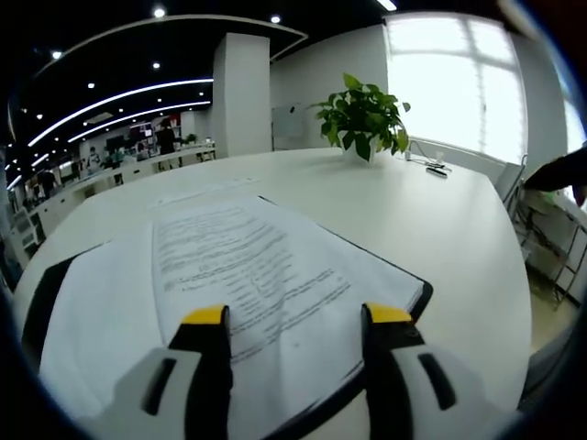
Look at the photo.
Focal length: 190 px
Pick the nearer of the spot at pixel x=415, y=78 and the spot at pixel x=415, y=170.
the spot at pixel x=415, y=170
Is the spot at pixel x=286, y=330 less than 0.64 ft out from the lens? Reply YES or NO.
YES
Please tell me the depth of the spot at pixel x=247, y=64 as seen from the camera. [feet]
6.8 ft
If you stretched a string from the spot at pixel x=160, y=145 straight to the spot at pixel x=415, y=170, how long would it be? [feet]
14.9 ft
